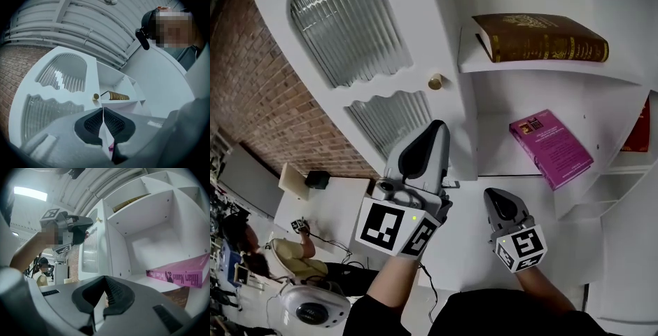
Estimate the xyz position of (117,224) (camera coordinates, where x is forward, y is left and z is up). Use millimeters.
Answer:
(277, -71, 163)

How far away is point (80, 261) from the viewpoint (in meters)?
0.347

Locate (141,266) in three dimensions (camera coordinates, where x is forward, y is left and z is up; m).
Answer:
(0.294, -0.246, -0.097)

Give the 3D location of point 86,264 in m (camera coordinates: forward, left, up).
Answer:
(0.303, 0.116, -0.079)

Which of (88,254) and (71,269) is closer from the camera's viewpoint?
(88,254)

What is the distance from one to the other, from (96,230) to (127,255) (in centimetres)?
26.4

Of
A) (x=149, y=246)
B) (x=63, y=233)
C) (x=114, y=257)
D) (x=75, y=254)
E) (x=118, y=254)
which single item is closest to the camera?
(x=63, y=233)

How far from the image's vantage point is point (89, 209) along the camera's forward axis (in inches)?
35.78

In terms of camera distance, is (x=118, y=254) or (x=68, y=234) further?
(x=118, y=254)

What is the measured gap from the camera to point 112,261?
188mm

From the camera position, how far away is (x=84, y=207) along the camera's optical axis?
0.871m

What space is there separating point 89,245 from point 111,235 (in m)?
0.149

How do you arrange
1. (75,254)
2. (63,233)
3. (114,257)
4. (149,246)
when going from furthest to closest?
(75,254) → (149,246) → (114,257) → (63,233)

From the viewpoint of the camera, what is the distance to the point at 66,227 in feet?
0.402

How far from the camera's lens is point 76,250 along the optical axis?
157.0cm

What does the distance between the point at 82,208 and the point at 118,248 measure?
4.253 feet

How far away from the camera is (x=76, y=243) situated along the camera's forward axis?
184 millimetres

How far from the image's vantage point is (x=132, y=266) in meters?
0.337

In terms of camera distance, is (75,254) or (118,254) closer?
(118,254)

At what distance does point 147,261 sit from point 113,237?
268mm

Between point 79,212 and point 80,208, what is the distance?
0.165 metres

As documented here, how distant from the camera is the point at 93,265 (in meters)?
0.247

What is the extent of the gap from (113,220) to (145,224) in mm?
221
